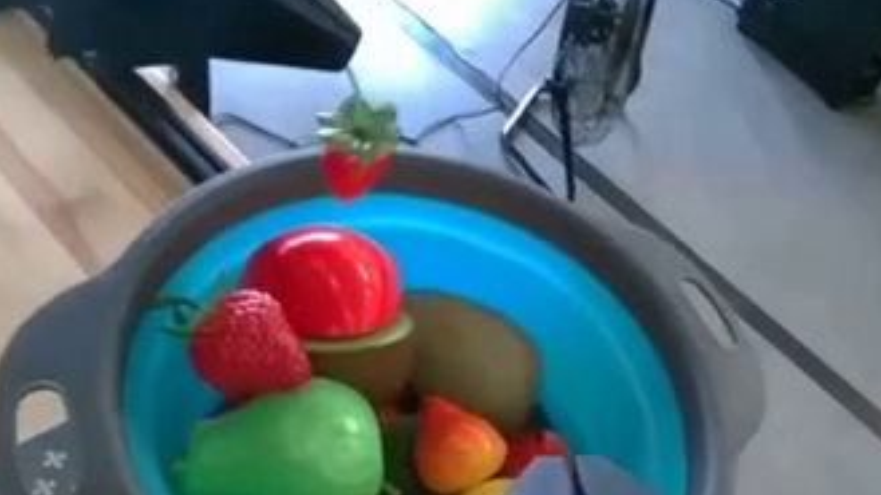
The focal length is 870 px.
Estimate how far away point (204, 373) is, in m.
0.256
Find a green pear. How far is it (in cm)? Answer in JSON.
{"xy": [287, 450], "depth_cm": 25.1}
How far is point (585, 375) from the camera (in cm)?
33.4
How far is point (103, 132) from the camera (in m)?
0.584
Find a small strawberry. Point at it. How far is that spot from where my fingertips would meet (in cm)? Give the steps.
Where the fingertips would meet: at (584, 484), depth ≈ 10.9 cm
Small strawberry: at (352, 148), depth ≈ 28.3 cm
Forward = object depth − fingertip depth = 28.3 − 10.9 = 17.4 cm
Right of the fingertips ≈ -5.9 cm
Down from the fingertips ≈ -8.0 cm
Total distance = √(forward² + right² + down²) = √(17.4² + (-5.9)² + (-8.0)²) = 20.0 cm
